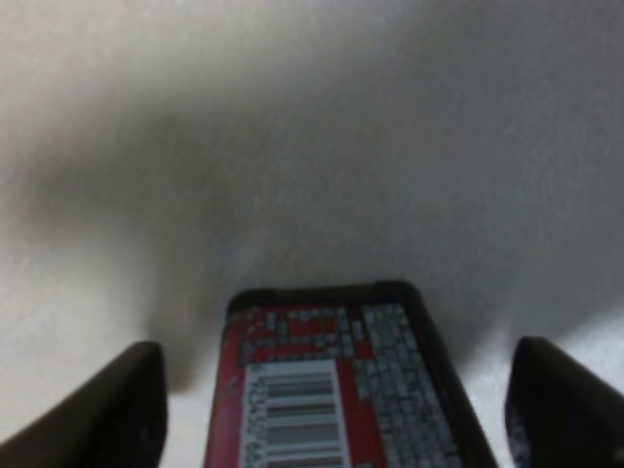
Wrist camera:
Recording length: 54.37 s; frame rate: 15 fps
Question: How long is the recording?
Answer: 54.37 s

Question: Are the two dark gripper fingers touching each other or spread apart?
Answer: Spread apart

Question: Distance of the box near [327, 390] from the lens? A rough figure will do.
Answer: 10 cm

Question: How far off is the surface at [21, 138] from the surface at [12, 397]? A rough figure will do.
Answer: 6 cm

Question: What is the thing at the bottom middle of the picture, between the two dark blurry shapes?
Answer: A dark red package with a barcode

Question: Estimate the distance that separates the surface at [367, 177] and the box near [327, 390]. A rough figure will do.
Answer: 4 cm

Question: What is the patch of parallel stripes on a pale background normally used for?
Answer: Scanning to identify a product

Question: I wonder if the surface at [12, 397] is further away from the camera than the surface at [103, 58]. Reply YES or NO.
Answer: YES

